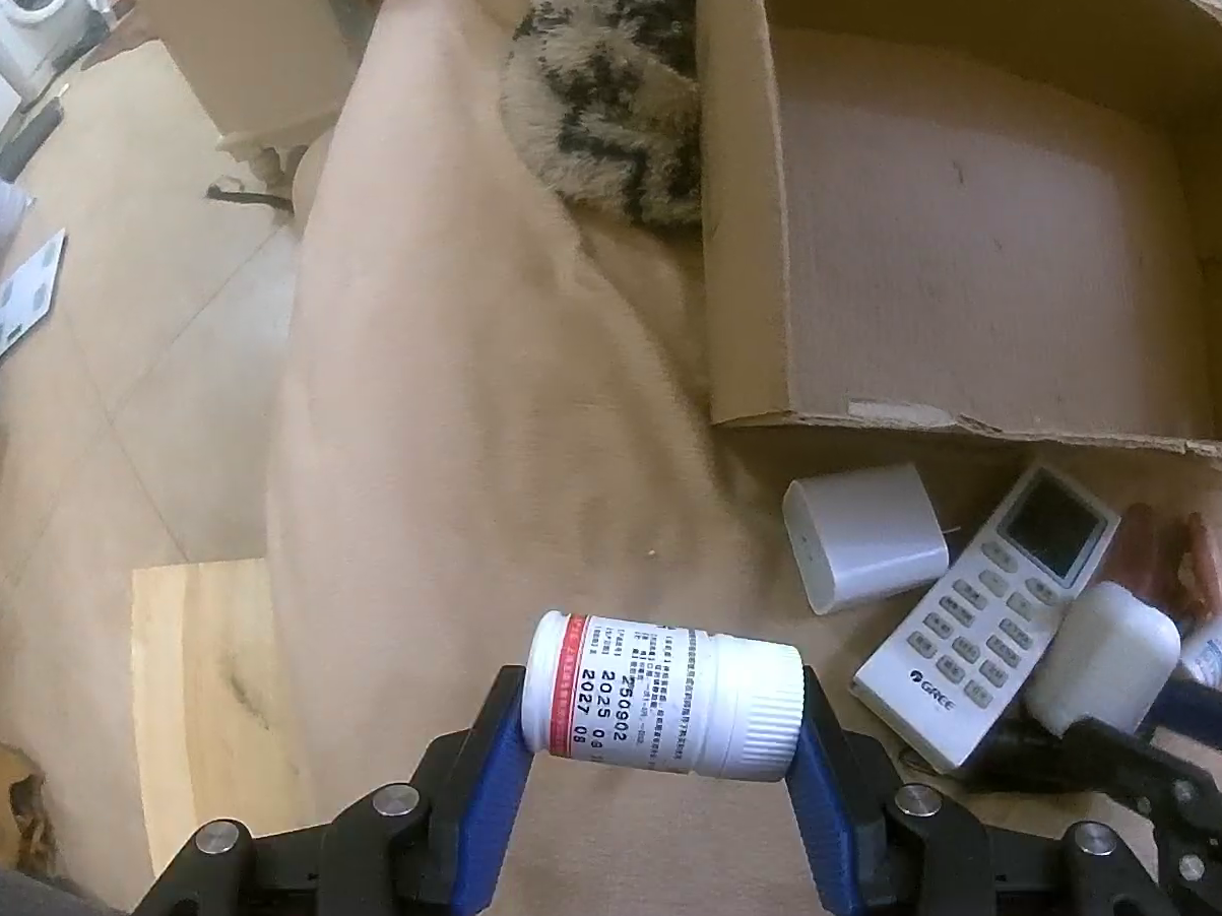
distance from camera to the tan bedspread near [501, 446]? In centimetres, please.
about 20.9 cm
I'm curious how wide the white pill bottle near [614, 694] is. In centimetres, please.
about 2.6 cm
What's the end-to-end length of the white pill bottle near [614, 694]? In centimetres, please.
about 4.9 cm
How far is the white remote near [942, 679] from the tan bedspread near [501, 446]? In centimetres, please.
about 16.2 cm
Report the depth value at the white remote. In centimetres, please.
about 17.2 cm
